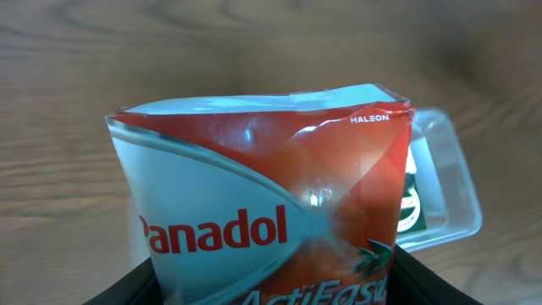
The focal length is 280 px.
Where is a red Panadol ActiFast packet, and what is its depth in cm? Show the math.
Pixel: (264, 173)
Edge pixels: (138, 212), (402, 191)
Apparent size = √((402 - 138)² + (212 - 191)²) = 265 px
True size ≈ 6.3 cm
Depth = focal length · true size / apparent size = 280 · 6.3 / 265 = 6.7 cm
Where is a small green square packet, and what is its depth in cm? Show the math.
Pixel: (412, 224)
Edge pixels: (412, 154), (412, 232)
Apparent size = 232 - 154 = 78 px
True size ≈ 9.2 cm
Depth = focal length · true size / apparent size = 280 · 9.2 / 78 = 33.0 cm
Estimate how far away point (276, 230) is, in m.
0.063
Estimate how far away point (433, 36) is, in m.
0.459
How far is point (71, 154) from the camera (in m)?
0.299
